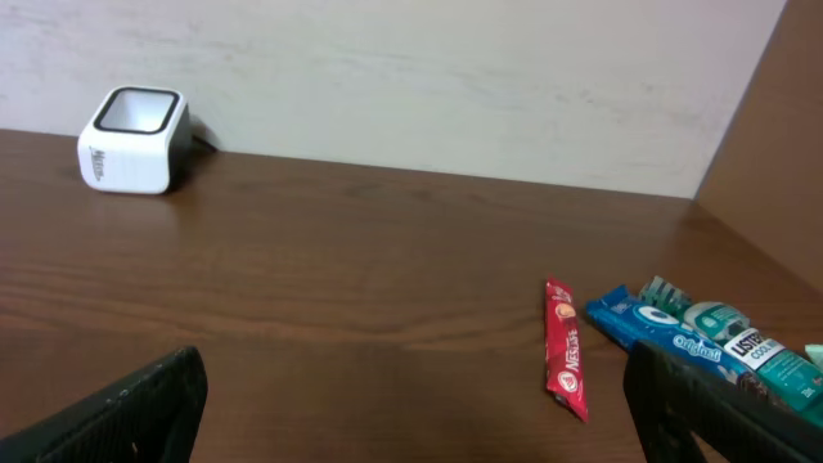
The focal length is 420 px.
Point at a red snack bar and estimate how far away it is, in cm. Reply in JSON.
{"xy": [563, 367], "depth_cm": 31.8}
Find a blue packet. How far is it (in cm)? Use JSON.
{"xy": [633, 322], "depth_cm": 35.0}
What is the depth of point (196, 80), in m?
0.533
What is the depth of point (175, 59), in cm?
51.9
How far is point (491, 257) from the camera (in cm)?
45.0
